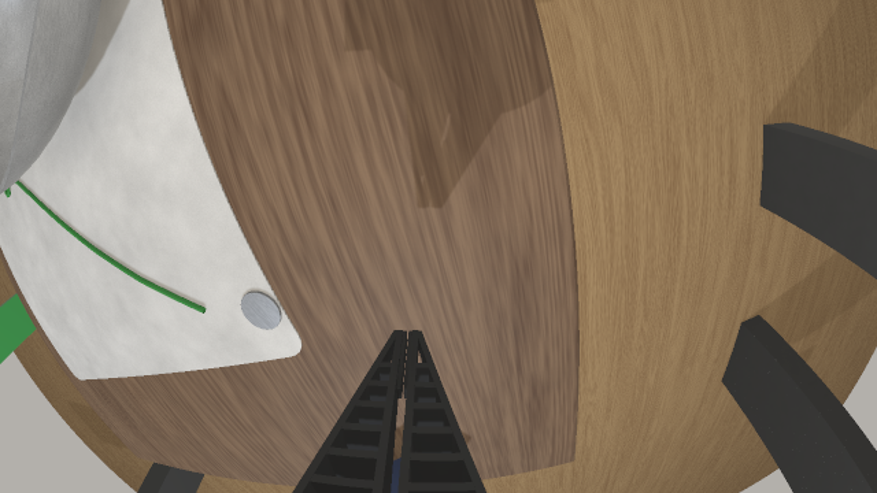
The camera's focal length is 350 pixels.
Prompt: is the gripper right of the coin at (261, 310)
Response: yes

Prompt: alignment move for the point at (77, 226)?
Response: left: 249 millimetres, then up: 31 millimetres

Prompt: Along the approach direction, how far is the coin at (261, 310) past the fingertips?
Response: 42 millimetres

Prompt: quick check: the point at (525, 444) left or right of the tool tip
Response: right

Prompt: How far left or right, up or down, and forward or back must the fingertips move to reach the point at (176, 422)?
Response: left: 243 millimetres, then down: 174 millimetres, then forward: 44 millimetres

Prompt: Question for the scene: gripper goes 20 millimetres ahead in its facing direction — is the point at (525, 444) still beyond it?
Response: yes

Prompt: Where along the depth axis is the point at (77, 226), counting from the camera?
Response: 158 millimetres

